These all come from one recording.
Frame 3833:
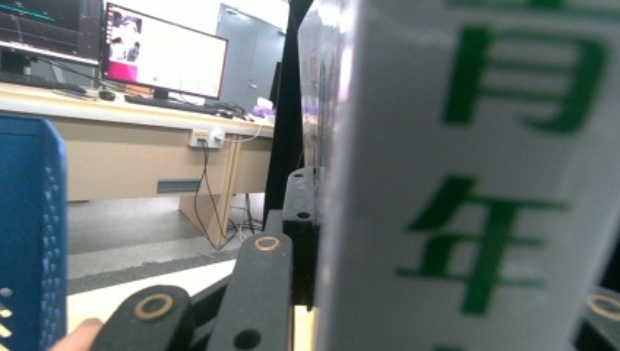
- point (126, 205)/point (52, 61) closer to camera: point (52, 61)
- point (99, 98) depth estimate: 4.5 ft
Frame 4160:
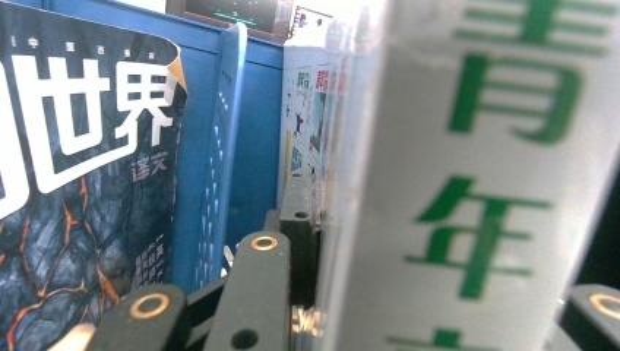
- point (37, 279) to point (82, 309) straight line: 0.1 ft
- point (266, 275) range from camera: 0.2 ft
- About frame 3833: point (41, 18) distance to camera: 4.5 ft
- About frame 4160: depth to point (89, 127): 0.4 ft
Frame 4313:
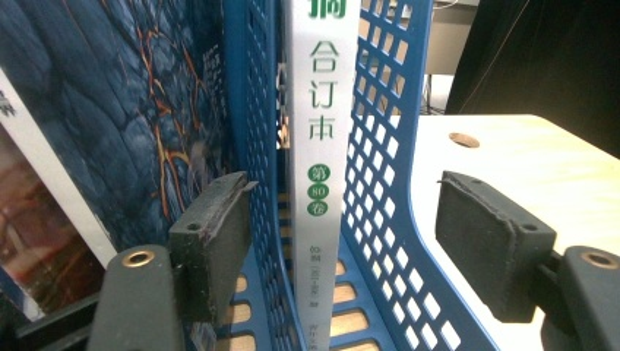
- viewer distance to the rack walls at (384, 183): 0.7 ft
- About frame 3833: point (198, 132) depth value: 5.1 ft
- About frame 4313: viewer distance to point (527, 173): 1.5 ft
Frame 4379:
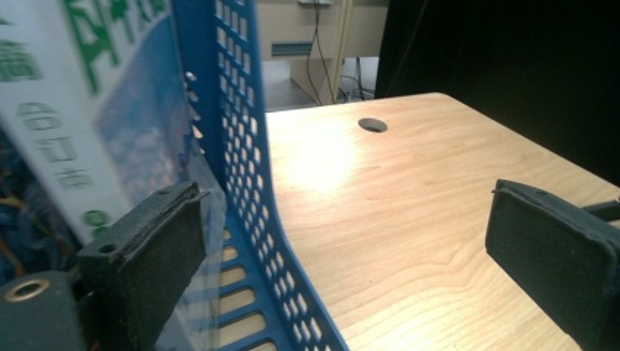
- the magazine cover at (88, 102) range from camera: 0.3 ft
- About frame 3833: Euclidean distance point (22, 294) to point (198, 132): 4.5 ft
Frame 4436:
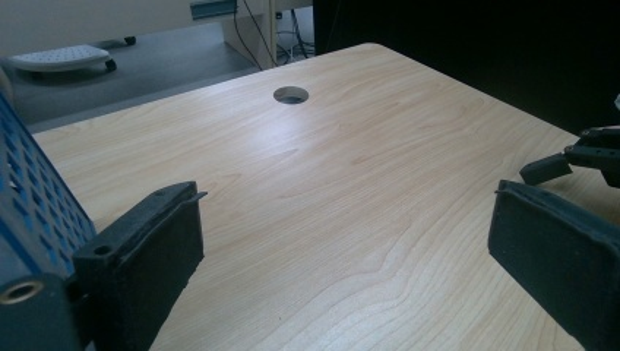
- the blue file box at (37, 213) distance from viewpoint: 0.5 ft
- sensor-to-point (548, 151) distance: 1.2 ft
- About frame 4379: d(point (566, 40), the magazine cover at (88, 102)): 4.7 ft
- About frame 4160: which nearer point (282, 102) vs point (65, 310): point (65, 310)
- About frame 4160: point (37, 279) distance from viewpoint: 0.3 ft
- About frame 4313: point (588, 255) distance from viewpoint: 0.2 ft
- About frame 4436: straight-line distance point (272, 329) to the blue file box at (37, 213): 0.5 ft
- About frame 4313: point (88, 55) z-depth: 0.3 ft
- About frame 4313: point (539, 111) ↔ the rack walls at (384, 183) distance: 5.2 ft
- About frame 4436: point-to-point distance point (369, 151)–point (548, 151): 0.7 ft
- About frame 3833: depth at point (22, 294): 0.8 ft
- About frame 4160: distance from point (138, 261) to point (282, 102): 0.4 ft
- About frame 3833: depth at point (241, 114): 6.2 ft
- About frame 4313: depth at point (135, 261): 0.2 ft
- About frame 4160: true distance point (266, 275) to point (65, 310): 0.3 ft
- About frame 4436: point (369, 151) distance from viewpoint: 1.2 ft
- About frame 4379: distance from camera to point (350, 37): 5.5 ft
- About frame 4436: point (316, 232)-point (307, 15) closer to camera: point (316, 232)
